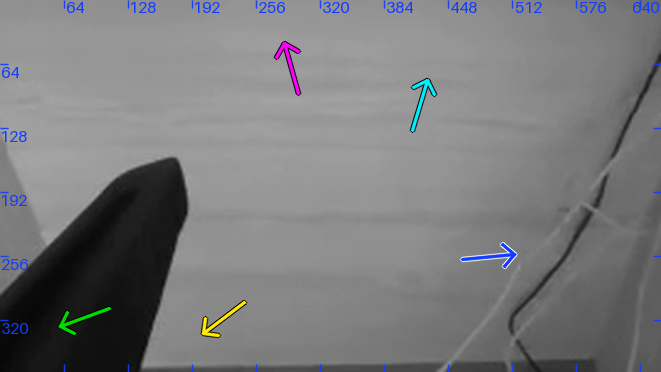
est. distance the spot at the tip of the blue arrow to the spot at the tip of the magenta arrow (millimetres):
401
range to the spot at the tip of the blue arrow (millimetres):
978
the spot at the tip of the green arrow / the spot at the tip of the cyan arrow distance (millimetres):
713
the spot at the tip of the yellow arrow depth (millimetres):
1096
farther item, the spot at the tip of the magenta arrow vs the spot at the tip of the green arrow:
spot at the tip of the magenta arrow
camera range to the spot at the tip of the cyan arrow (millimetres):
791
